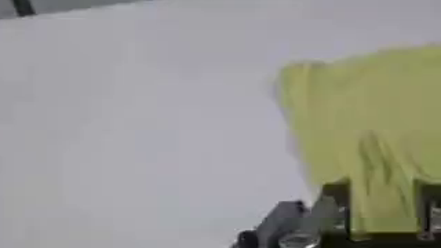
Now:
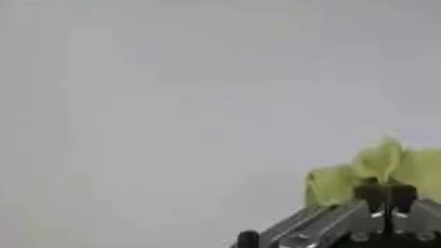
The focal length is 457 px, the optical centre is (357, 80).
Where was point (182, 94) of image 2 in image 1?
[211, 80]
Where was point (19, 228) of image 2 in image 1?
[94, 194]
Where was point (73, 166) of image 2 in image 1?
[128, 145]
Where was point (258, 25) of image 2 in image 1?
[272, 14]
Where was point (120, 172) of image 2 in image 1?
[167, 147]
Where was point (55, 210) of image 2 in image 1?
[120, 179]
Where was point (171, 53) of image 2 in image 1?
[198, 46]
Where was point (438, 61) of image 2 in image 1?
[437, 29]
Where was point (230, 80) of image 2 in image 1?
[252, 64]
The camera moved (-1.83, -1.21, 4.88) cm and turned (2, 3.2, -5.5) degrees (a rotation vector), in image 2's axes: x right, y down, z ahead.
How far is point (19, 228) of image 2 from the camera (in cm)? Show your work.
Match in image 1: (94, 194)
Lens distortion: small
Without the rotation = (94, 194) rotated by (-2, -3.2, 5.5) degrees = (45, 187)
Disparity in y = 187 - 228 = -41 px
Pixels from centre = 187 - 80 = 107 px
Depth = (focal length · move down - pixels from centre · move ahead) / disparity = (457 · (-1.21) - 107 · 4.88) / (-41) = (-552.97 - 522.16) / (-41) = -1075.13 / (-41) = 26.2 cm
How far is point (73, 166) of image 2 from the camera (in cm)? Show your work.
Match in image 1: (128, 145)
Lens distortion: small
Without the rotation = (128, 145) rotated by (-2, -3.2, 5.5) degrees = (88, 139)
Disparity in y = 139 - 166 = -27 px
Pixels from centre = 139 - 80 = 59 px
Depth = (focal length · move down - pixels from centre · move ahead) / disparity = (457 · (-1.21) - 59 · 4.88) / (-27) = (-552.97 - 287.92) / (-27) = -840.89 / (-27) = 31.1 cm
